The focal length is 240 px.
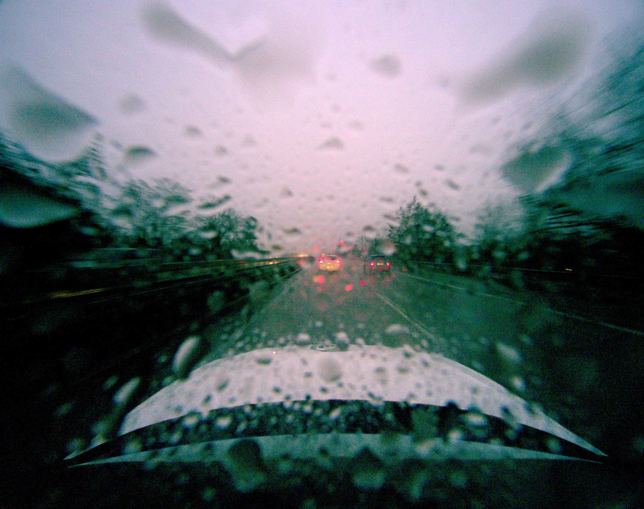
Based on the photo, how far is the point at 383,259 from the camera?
17.4 m

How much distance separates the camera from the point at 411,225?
3818 cm

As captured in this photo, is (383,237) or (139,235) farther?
(139,235)

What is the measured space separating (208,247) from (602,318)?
1698 inches

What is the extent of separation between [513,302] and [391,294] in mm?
9935

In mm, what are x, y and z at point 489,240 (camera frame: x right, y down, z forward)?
(16300, -1242, 24136)

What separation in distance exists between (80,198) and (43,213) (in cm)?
229

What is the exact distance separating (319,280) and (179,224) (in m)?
21.4

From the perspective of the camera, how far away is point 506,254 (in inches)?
763

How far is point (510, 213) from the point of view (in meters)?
18.7

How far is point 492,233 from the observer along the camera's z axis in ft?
74.9

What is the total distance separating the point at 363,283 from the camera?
1746 cm

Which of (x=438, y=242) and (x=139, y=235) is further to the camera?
(x=438, y=242)

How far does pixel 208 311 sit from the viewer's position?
6173 mm

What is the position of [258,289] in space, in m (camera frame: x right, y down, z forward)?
(-2.74, 1.45, 9.66)

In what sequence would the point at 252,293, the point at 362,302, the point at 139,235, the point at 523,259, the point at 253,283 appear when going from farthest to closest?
the point at 139,235 → the point at 523,259 → the point at 253,283 → the point at 252,293 → the point at 362,302

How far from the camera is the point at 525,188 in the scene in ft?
41.7

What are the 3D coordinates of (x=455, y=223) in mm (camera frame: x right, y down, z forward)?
(16448, -3698, 30823)

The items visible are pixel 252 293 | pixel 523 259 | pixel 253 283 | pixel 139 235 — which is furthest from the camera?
pixel 139 235

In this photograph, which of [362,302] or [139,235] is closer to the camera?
[362,302]

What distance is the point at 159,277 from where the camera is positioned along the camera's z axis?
5.95 m

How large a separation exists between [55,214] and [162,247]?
9.62m

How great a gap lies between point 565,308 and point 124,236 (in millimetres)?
38280
